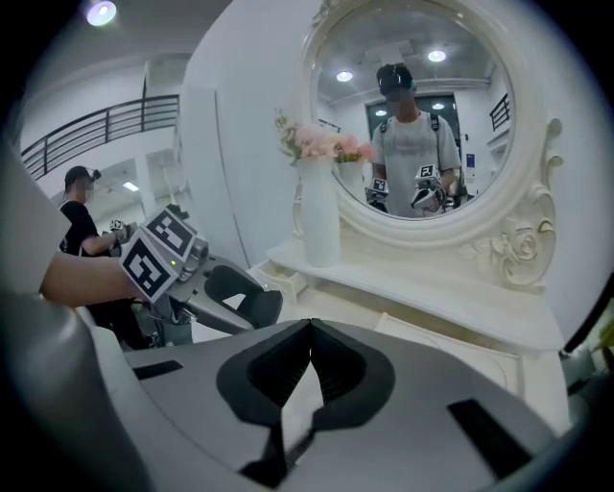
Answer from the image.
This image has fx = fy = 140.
the surface at column 440, row 307 z-depth (millimetres): 175
camera depth of the surface at column 206, row 317 (millimetres): 135
depth at the surface at column 344, row 293 (millimetres): 369
viewer distance to the surface at column 214, row 247 (millimetres): 898
the surface at column 203, row 129 distance from lens (millimetres): 645
the surface at column 214, row 247 → the surface at column 436, row 278 length (millimetres): 1136
the surface at column 211, row 336 range from camera (millimetres): 278
